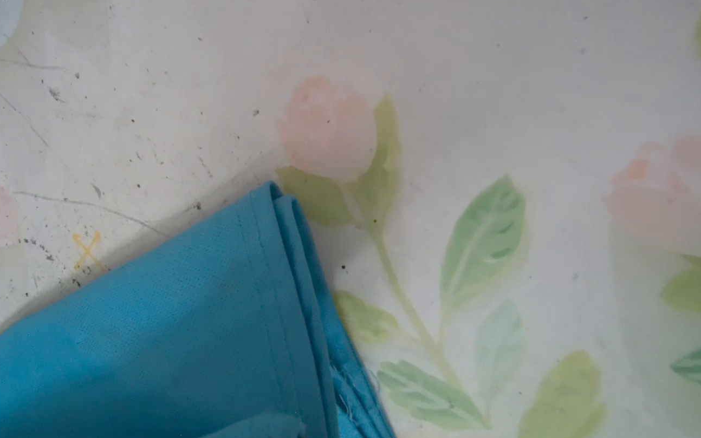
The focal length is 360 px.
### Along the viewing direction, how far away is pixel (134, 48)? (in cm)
17.3 cm

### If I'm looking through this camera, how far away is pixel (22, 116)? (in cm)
17.8 cm

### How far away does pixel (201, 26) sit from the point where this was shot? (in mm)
171 mm

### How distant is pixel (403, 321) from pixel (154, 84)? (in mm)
162 mm

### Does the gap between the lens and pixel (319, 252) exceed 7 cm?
yes

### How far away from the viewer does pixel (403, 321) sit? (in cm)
16.7 cm

